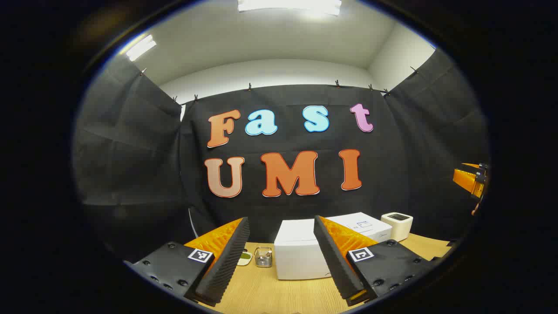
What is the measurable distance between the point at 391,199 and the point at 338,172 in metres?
0.560

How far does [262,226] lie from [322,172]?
58.1 centimetres

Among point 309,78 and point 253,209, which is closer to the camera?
point 253,209

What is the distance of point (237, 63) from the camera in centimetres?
211.8

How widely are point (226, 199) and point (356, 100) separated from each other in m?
1.400

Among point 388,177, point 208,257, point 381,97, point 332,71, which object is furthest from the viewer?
point 332,71

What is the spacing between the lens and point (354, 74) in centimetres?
178.7

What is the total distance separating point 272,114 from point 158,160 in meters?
0.937

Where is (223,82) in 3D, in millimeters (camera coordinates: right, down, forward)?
(-1022, -1629, 2076)

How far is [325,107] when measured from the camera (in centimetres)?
99.3

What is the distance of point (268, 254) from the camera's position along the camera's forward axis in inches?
20.40

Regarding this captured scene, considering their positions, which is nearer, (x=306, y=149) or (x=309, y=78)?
(x=306, y=149)

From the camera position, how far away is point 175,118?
949mm

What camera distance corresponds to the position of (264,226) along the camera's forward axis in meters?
0.860

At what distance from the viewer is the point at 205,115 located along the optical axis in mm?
1054

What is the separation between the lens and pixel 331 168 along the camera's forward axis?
86.6cm

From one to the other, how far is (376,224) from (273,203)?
0.636 metres

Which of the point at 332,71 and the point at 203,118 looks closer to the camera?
the point at 203,118

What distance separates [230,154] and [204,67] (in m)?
2.971

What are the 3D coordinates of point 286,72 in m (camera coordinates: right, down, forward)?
(0.134, -1.720, 1.981)

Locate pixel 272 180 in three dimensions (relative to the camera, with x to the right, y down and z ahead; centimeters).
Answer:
(-3.7, 15.6, 88.9)

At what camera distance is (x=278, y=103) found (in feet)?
3.414

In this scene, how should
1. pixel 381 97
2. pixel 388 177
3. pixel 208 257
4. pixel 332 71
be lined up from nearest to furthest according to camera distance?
pixel 208 257
pixel 388 177
pixel 381 97
pixel 332 71
